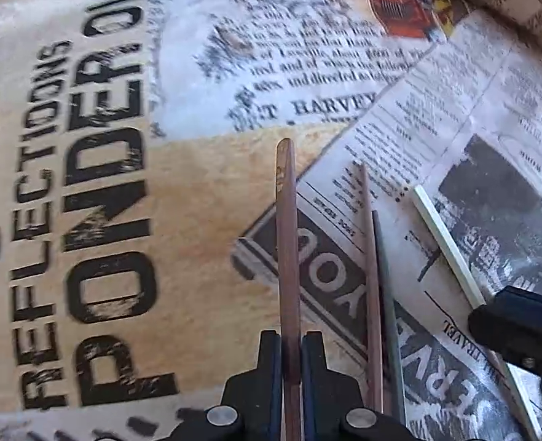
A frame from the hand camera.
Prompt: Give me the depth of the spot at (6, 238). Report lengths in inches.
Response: 5.8 inches

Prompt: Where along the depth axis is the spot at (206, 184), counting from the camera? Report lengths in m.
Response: 0.165 meters

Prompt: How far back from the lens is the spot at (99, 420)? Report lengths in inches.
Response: 4.7 inches

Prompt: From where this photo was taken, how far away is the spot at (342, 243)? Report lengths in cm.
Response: 16.0 centimeters

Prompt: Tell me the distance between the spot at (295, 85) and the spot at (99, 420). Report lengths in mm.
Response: 185 millimeters

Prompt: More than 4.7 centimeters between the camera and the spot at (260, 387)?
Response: yes

